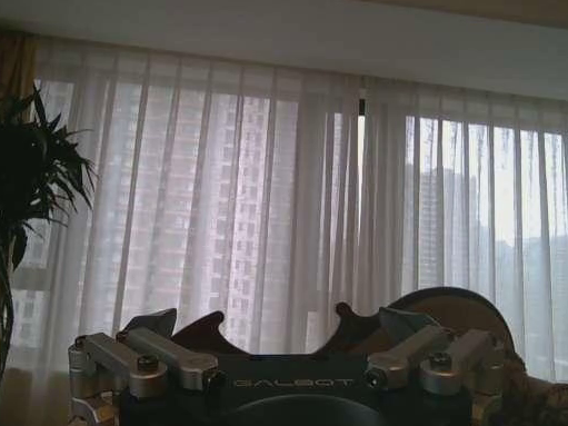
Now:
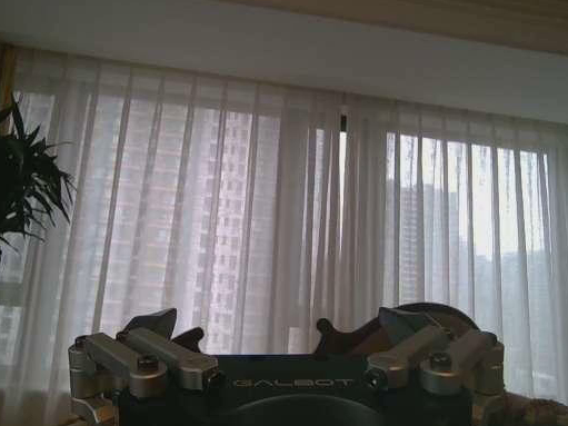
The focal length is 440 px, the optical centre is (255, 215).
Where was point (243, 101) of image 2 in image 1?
[261, 86]
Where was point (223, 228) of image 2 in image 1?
[240, 214]
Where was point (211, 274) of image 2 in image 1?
[229, 259]
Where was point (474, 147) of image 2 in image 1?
[496, 130]
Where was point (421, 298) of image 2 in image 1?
[441, 283]
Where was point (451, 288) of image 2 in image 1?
[472, 273]
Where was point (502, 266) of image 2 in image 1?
[525, 251]
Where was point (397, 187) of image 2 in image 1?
[416, 171]
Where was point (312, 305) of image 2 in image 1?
[331, 289]
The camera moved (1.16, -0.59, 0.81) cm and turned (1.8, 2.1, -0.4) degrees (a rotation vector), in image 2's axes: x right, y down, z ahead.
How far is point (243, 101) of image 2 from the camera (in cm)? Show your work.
Match in image 1: (261, 86)
Lens distortion: small
Without the rotation = (261, 86) rotated by (-1.8, -2.1, 0.4) degrees = (246, 101)
Parallax in x = 246 - 243 = 3 px, too small to triangulate
Depth ≈ 271.6 cm
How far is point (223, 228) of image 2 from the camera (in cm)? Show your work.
Match in image 1: (240, 214)
Lens distortion: small
Without the rotation = (240, 214) rotated by (-1.8, -2.1, 0.4) degrees = (224, 228)
Parallax in x = 224 - 223 = 1 px, too small to triangulate
Depth ≈ 255.8 cm
